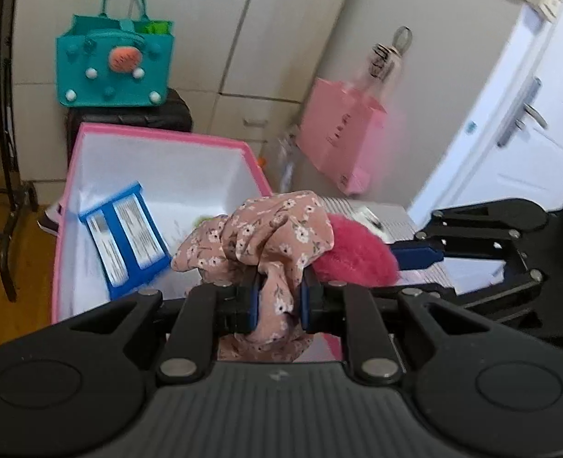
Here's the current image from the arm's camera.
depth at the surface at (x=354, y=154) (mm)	929
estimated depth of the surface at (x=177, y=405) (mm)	51
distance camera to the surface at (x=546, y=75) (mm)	643
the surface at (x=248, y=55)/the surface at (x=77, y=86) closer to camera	surface at (x=77, y=86)
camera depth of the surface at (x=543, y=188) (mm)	1058
